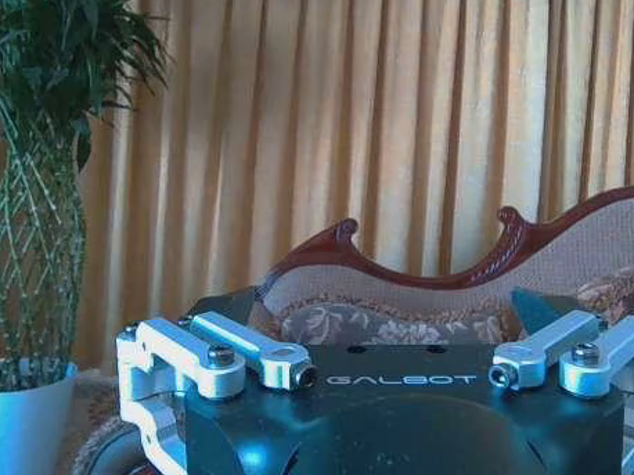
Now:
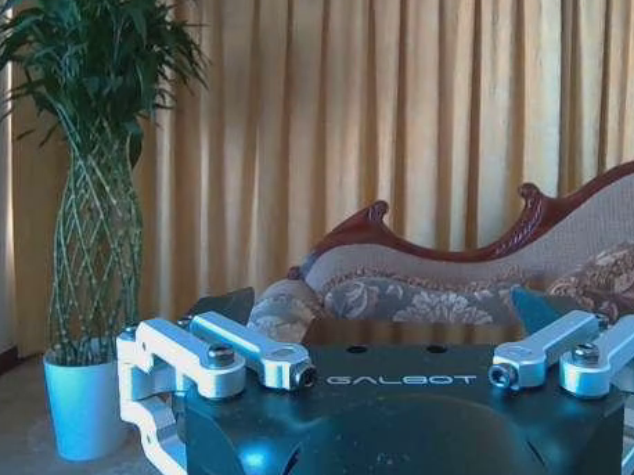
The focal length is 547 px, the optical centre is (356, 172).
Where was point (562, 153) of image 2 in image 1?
[544, 176]
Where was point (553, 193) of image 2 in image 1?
[533, 219]
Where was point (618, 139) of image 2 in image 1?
[601, 164]
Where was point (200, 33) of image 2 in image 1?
[166, 30]
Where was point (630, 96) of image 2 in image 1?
[615, 120]
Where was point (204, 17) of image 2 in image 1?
[171, 13]
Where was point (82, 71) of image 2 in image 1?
[23, 60]
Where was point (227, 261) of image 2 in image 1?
[183, 275]
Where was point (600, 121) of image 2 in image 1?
[583, 144]
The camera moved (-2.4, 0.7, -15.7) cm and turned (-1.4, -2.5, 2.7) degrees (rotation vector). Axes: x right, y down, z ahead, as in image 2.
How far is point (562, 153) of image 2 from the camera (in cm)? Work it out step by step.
In image 1: (544, 176)
Lens distortion: small
Corrected for the turn = (544, 176) rotated by (1.4, 2.5, -2.7) degrees = (571, 153)
Parallax in x = 571 - 562 = 9 px, too small to triangulate
Depth by eye ≈ 252.4 cm
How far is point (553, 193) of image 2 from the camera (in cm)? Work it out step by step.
In image 1: (533, 219)
Lens distortion: small
Corrected for the turn = (533, 219) rotated by (1.4, 2.5, -2.7) degrees = (561, 197)
Parallax in x = 561 - 553 = 8 px, too small to triangulate
Depth by eye ≈ 247.2 cm
